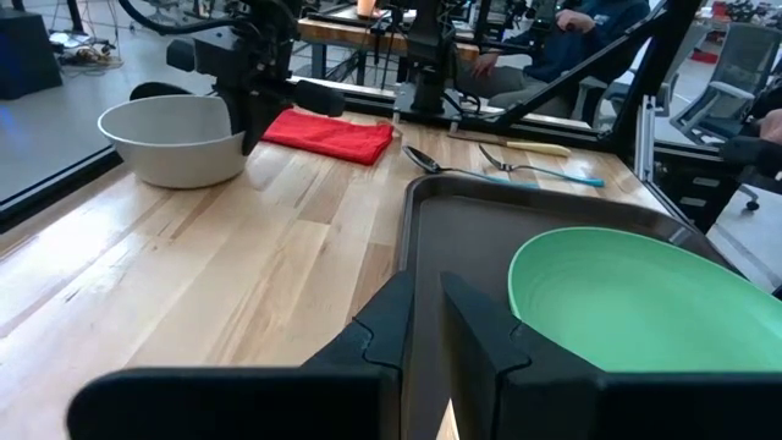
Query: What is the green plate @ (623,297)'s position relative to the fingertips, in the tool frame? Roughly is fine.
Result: 21 centimetres right, 14 centimetres down, 24 centimetres forward
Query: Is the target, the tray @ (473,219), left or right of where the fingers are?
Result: right
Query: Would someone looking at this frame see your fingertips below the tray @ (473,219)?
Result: yes
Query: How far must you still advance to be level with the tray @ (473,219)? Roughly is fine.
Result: approx. 36 centimetres
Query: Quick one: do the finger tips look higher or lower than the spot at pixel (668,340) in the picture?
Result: higher
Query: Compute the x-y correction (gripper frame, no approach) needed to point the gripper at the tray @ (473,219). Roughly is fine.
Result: 9 centimetres right, 10 centimetres down
